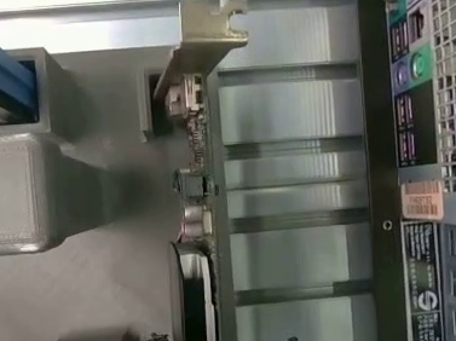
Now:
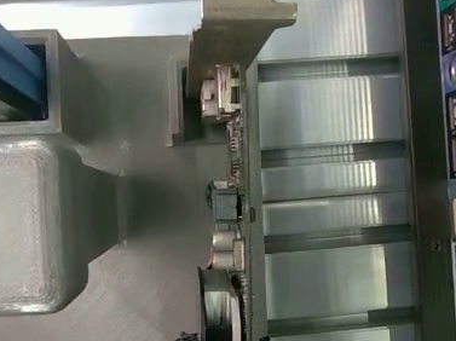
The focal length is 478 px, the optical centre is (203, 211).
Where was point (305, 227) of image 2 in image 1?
[276, 210]
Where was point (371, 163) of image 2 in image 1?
[334, 155]
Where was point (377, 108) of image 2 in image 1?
[339, 107]
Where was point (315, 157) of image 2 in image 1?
[286, 150]
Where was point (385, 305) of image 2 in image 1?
[346, 278]
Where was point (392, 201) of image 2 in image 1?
[353, 187]
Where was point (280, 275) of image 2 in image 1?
[251, 252]
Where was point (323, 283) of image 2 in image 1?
[292, 258]
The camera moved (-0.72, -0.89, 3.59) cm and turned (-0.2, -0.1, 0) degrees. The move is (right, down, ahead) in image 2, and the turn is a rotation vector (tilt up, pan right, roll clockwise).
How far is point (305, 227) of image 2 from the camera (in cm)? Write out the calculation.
In image 1: (276, 210)
Lens distortion: small
Without the rotation = (276, 210) rotated by (0.2, 0.1, 0) degrees = (277, 208)
Shift in x = 277 - 305 = -28 px
Pixels from centre = 277 - 203 = 74 px
Depth = (focal length * move right - pixels from centre * move ahead) / shift = (478 * (-0.72) - 74 * 3.59) / (-28) = (-344.16 - 265.66) / (-28) = -609.82 / (-28) = 21.8 cm
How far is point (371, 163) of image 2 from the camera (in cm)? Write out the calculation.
In image 1: (334, 155)
Lens distortion: small
Without the rotation = (334, 155) rotated by (0.2, 0.1, 0) degrees = (335, 153)
Shift in x = 335 - 371 = -36 px
Pixels from centre = 335 - 203 = 132 px
Depth = (focal length * move right - pixels from centre * move ahead) / shift = (478 * (-0.72) - 132 * 3.59) / (-36) = (-344.16 - 473.88) / (-36) = -818.04 / (-36) = 22.7 cm
